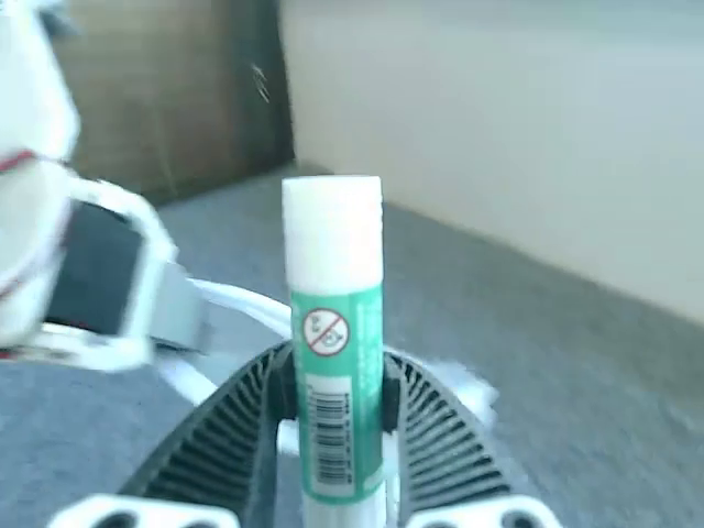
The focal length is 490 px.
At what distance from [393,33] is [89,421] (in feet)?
1.56

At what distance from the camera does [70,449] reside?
306 mm

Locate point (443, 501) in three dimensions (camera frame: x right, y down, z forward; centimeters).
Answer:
(1.3, 3.8, 8.0)

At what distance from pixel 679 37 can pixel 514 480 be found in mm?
401

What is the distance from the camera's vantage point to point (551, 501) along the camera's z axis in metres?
0.28

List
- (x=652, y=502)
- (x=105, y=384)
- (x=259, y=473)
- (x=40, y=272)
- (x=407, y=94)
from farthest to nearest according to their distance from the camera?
(x=407, y=94), (x=105, y=384), (x=652, y=502), (x=40, y=272), (x=259, y=473)

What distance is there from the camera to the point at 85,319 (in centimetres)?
13.6

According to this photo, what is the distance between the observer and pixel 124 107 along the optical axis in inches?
24.84

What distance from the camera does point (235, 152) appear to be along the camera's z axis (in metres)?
0.73

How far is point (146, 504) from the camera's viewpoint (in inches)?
2.86

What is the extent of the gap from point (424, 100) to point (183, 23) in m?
0.32

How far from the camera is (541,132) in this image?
18.81 inches

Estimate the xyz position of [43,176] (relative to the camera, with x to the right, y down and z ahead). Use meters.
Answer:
(-0.083, -0.023, 0.128)

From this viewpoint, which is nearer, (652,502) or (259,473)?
(259,473)

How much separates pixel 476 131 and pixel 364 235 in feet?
1.51

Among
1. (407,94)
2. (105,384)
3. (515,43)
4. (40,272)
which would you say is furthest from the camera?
(407,94)

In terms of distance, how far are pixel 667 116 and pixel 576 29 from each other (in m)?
0.10

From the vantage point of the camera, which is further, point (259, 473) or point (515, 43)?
point (515, 43)

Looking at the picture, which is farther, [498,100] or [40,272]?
[498,100]

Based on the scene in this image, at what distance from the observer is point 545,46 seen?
44.0cm

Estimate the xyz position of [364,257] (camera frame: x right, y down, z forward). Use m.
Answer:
(0.000, -0.001, 0.106)

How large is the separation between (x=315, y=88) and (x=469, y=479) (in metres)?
0.68

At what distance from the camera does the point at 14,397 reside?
34.2 centimetres
